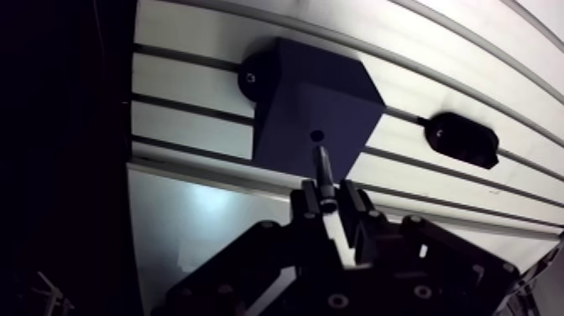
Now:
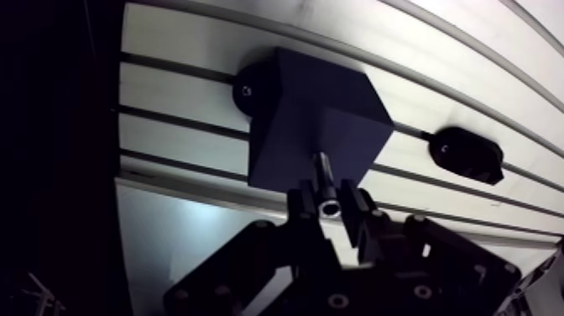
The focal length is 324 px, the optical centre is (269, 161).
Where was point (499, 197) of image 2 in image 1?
[497, 184]
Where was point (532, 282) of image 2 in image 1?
[536, 274]
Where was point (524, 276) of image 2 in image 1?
[525, 271]
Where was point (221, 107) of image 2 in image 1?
[228, 94]
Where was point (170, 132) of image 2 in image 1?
[180, 118]
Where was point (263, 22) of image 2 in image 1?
[264, 14]
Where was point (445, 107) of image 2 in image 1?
[438, 93]
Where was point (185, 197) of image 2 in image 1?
[193, 181]
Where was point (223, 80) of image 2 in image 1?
[229, 68]
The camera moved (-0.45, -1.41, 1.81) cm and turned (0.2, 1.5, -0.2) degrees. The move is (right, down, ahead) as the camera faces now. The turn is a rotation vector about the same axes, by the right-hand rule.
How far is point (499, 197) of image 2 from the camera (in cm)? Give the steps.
Match in image 1: (497, 184)
Lens distortion: too large to triangulate
Depth by eye ≈ 35.5 cm
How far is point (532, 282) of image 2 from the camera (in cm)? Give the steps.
Match in image 1: (536, 274)
Lens distortion: too large to triangulate
Depth by eye ≈ 52.2 cm
